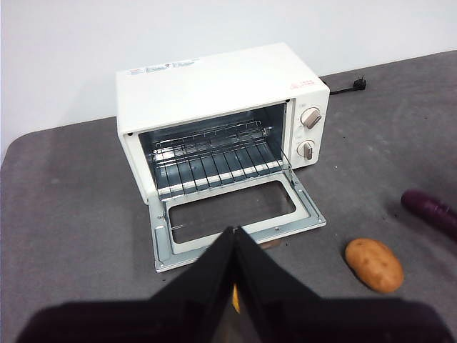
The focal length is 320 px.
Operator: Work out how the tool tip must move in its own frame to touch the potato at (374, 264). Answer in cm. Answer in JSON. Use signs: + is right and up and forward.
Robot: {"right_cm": 20.5, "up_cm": -22.5, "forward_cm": 29.6}
